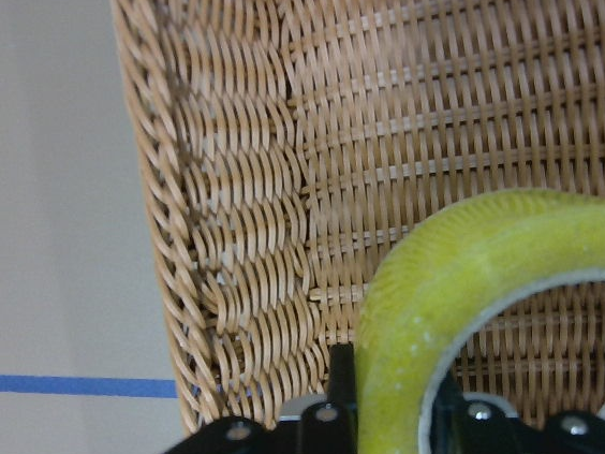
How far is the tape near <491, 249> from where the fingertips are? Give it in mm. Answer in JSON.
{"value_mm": 57}

